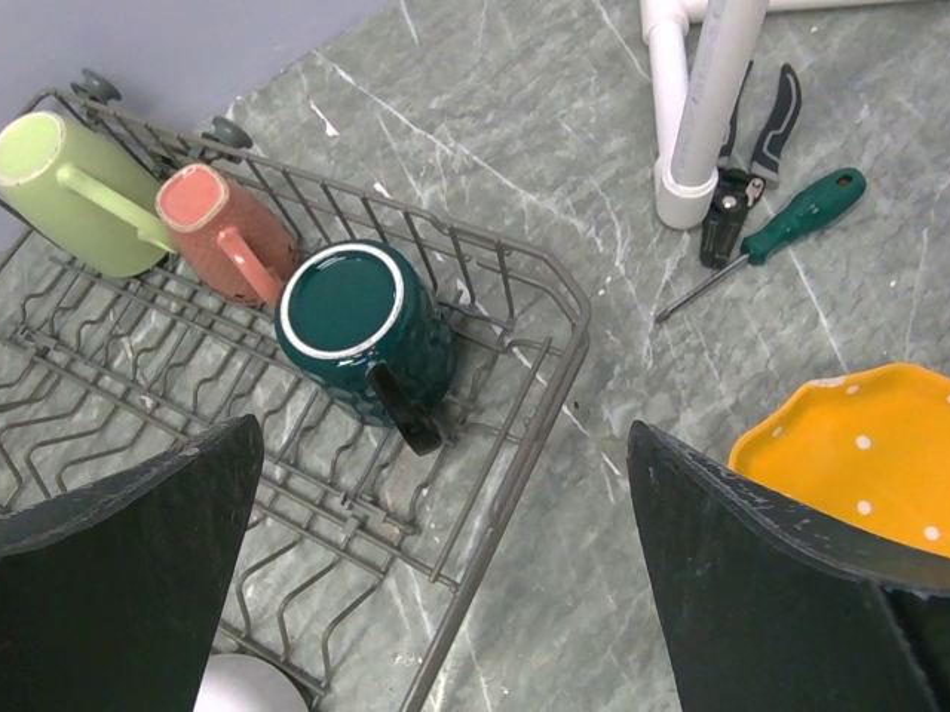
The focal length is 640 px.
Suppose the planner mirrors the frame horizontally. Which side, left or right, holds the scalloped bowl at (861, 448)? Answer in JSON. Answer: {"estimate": "left"}
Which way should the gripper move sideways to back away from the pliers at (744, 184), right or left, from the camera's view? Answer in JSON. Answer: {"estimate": "left"}
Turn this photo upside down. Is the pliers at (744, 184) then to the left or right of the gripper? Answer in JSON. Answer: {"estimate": "left"}
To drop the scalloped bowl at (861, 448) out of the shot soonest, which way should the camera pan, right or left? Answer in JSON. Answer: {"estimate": "left"}
